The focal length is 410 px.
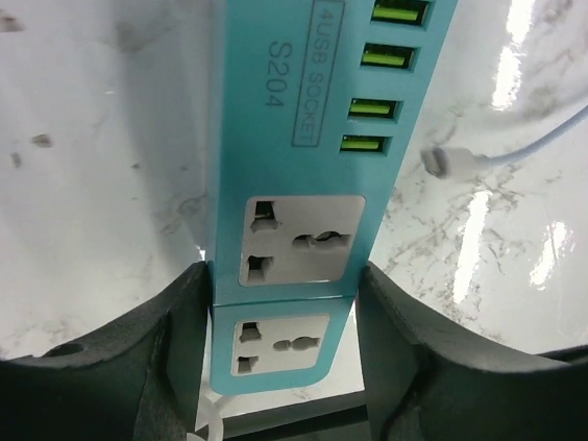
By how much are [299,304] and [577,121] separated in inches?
4.76

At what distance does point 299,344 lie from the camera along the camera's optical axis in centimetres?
14.9

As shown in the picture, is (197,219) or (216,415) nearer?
(197,219)

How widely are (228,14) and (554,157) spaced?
0.139 meters

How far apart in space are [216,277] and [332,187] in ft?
0.142

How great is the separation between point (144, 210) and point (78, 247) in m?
0.030

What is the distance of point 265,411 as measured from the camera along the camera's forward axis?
239mm

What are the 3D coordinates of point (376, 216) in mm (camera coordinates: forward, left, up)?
(118, -24, 1)

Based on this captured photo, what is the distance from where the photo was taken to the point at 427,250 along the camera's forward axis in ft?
0.583

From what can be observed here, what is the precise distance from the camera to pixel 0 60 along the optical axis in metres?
0.107

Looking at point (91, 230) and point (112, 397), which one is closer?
point (112, 397)

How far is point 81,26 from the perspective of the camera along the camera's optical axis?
105mm

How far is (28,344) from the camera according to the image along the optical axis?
0.173 m

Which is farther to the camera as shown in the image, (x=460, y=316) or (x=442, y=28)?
(x=460, y=316)

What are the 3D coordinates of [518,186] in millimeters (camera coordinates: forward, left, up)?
(164, -90, 14)

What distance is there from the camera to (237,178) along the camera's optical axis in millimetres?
101

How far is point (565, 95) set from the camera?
14.2 centimetres

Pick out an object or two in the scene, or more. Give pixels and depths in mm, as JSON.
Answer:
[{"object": "teal power strip", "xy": [302, 126], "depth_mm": 95}, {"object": "white USB plug", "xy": [435, 160], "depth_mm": 150}]
